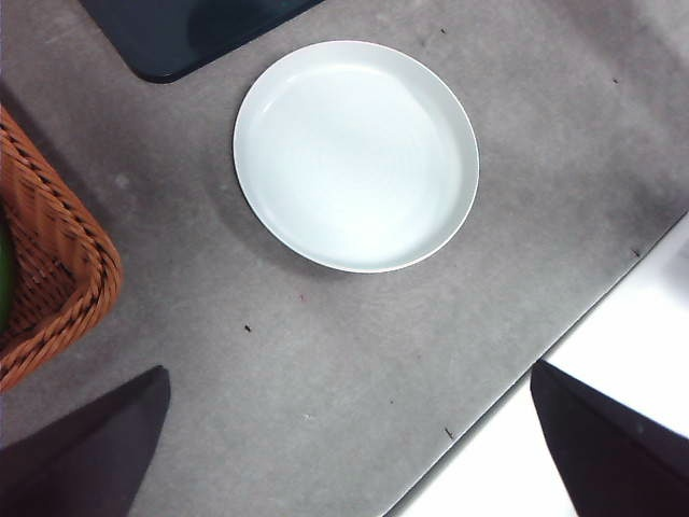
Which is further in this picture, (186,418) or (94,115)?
(94,115)

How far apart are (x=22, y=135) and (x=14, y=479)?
273mm

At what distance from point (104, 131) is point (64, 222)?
0.110 m

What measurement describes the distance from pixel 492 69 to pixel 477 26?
0.043m

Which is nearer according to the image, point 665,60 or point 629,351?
point 629,351

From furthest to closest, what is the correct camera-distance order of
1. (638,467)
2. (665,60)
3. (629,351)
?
(665,60), (629,351), (638,467)

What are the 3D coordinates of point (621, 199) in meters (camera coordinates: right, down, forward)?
(0.230, -0.051, 0.421)

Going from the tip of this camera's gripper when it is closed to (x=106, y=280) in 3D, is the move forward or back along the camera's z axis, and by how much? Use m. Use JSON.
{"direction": "forward", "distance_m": 0.147}

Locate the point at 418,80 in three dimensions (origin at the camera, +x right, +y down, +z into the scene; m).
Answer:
(0.053, -0.145, 0.396)

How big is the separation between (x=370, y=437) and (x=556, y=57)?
1.199 feet

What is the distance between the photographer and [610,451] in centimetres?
8.9

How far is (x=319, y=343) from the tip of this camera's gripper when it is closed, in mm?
226

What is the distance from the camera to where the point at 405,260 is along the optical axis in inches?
14.16

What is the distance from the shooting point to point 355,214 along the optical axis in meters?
0.370

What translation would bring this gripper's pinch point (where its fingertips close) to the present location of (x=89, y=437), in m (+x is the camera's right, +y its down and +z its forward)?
(-0.049, 0.003, -0.033)

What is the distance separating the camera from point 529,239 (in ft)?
1.298

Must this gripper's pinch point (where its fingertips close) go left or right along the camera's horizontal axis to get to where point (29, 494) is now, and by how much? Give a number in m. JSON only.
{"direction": "left", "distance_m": 0.052}

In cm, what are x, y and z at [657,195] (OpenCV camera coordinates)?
(26.5, -5.6, 42.8)

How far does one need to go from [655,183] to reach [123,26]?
45.5 cm

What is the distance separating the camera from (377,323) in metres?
0.357

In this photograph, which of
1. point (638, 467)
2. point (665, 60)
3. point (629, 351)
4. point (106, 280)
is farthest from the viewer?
point (665, 60)

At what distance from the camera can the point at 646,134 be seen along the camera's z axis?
0.442m

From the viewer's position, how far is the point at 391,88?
0.399m

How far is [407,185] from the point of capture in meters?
0.383

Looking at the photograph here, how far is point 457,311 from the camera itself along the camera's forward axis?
0.370 meters

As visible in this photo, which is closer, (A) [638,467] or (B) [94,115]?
(A) [638,467]

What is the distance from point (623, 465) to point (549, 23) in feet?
1.523
